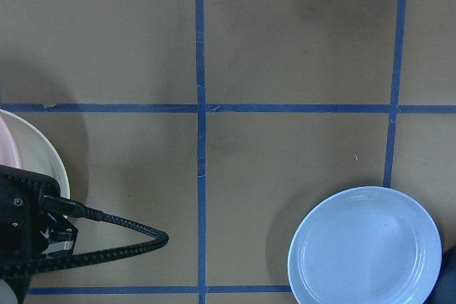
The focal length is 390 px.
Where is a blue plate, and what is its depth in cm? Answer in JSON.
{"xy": [365, 252], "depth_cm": 51.7}
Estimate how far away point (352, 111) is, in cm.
48.5
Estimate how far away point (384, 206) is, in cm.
50.0
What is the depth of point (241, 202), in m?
0.505
